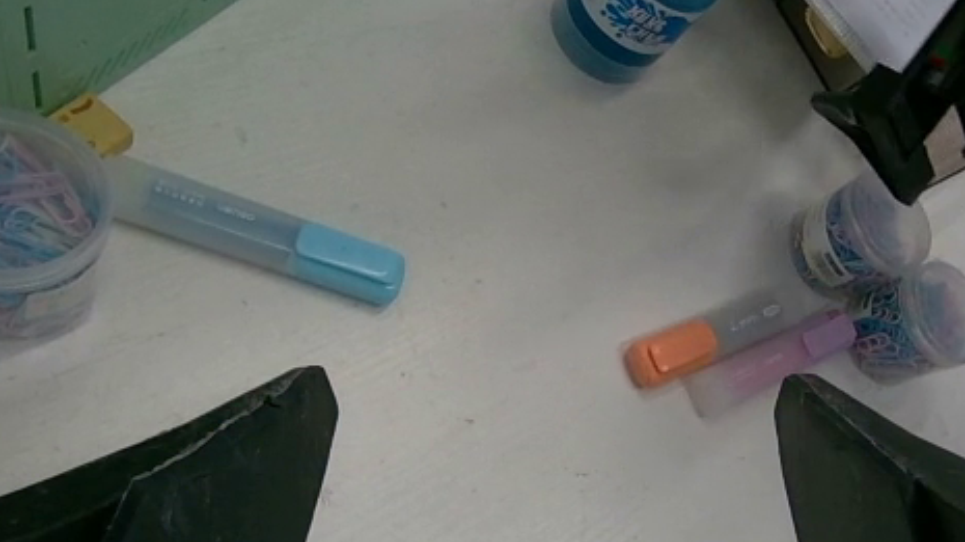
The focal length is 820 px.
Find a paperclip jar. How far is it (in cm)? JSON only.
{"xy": [21, 196], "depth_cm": 25.2}
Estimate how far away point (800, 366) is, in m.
0.434
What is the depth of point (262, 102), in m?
0.346
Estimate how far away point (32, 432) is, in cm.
26.7
